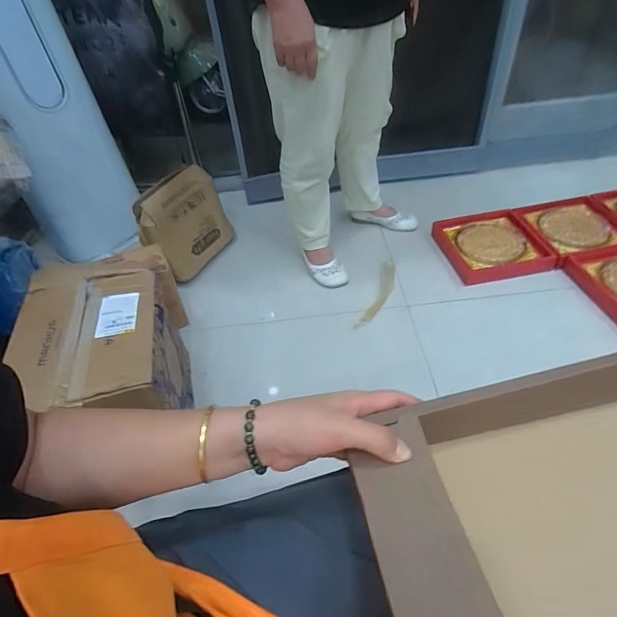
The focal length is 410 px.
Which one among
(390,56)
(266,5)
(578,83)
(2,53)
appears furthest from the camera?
(578,83)

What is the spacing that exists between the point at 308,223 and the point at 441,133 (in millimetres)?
1106

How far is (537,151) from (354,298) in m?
1.121

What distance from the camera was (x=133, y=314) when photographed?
2.816ft

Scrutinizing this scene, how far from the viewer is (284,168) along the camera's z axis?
116.2cm

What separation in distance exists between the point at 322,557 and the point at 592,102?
2015 mm

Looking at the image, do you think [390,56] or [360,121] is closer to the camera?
[390,56]

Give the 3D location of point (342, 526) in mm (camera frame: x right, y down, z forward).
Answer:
(31, 197, 371)

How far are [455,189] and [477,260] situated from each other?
578mm

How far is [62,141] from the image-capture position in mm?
1288

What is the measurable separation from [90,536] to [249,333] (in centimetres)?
99.7

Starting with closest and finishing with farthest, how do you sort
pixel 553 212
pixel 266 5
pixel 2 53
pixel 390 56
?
pixel 266 5 → pixel 390 56 → pixel 2 53 → pixel 553 212

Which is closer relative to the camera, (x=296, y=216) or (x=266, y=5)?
(x=266, y=5)

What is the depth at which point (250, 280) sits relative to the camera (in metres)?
1.399

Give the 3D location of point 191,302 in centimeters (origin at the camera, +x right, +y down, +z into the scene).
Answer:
(-39.4, -2.1, 137.7)

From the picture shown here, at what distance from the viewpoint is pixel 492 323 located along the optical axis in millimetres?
1229

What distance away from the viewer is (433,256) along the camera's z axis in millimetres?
1384

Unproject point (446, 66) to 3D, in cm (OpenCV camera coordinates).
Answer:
(60.8, -106.5, 180.9)

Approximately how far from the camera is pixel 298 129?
1.055 meters

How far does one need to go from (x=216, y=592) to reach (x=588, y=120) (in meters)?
2.071

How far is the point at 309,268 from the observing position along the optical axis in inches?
53.87

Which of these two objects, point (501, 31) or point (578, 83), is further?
point (578, 83)

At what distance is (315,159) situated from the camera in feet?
3.595
